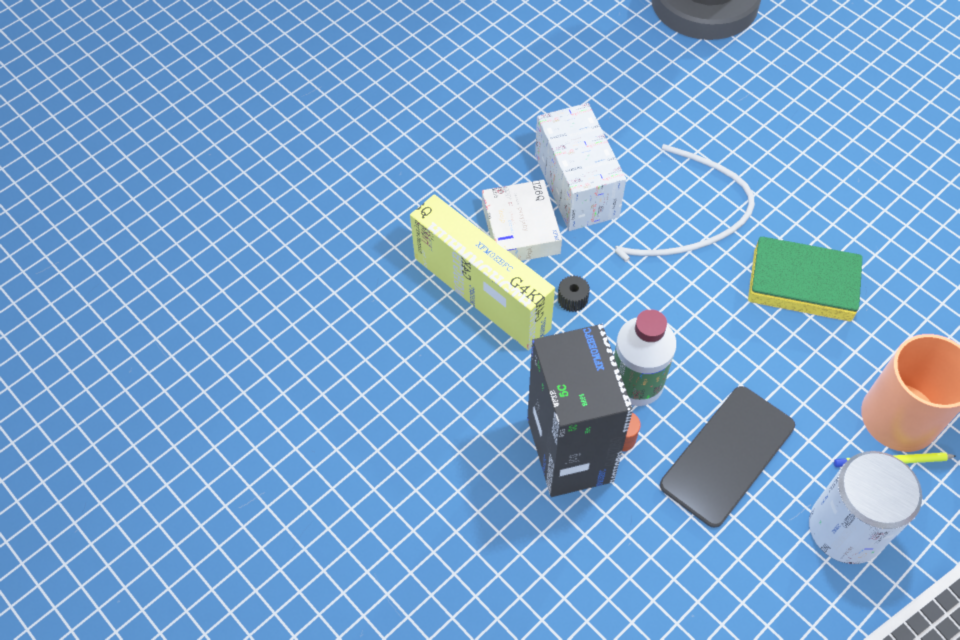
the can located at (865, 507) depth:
93 cm
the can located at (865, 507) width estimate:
7 cm
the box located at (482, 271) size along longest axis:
19 cm
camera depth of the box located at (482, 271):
109 cm
